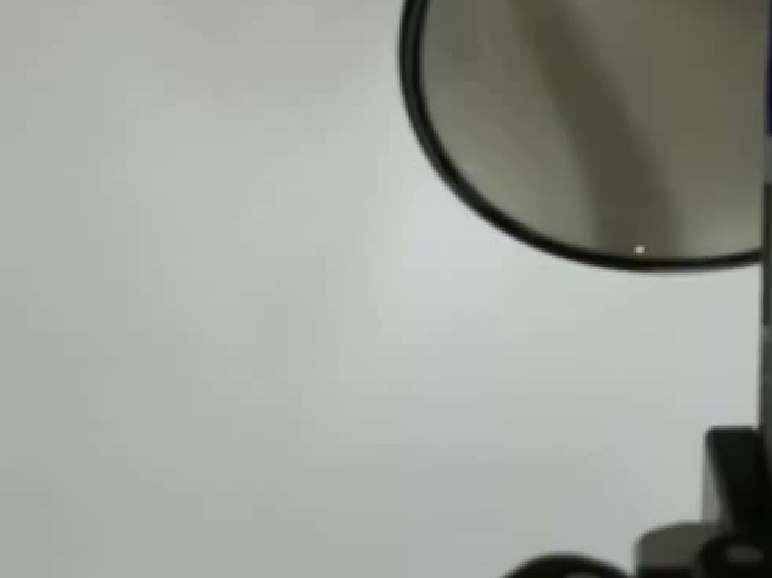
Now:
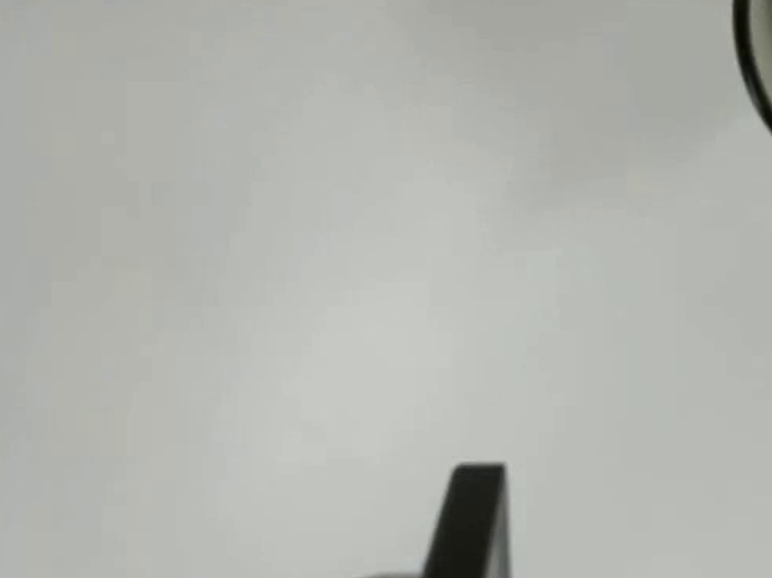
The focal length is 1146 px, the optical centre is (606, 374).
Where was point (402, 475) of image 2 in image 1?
[409, 445]
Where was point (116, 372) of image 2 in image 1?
[94, 443]
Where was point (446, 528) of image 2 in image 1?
on the gripper
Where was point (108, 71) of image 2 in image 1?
out of view
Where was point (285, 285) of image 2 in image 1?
[205, 340]
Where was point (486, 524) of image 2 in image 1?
on the gripper
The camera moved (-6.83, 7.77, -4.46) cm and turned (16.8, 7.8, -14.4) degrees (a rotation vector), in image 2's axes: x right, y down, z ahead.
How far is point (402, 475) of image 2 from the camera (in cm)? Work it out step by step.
Same point in image 1: (409, 445)
Lens distortion: small
Corrected for the turn = (409, 445) rotated by (-16.8, -7.8, 14.4) degrees = (170, 726)
Shift in y = 726 - 475 = 251 px
Pixels from centre = 726 - 374 = 352 px
Depth = (focal length * move down - pixels from centre * move ahead) / shift = (1146 * 7.77 - 352 * (-4.46)) / 251 = (8904.42 - (-1569.92)) / 251 = 10474.34 / 251 = 41.7 cm
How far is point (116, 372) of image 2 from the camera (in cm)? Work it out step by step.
Same point in image 1: (94, 443)
Lens distortion: small
Corrected for the turn = (94, 443) rotated by (-16.8, -7.8, 14.4) degrees = (-183, 640)
Shift in x = -183 - 116 = -299 px
Pixels from centre = -183 - 606 = -789 px
Depth = (focal length * move right - pixels from centre * move ahead) / shift = (1146 * (-6.83) - (-789) * (-4.46)) / (-299) = (-7827.18 - 3518.94) / (-299) = -11346.12 / (-299) = 37.9 cm
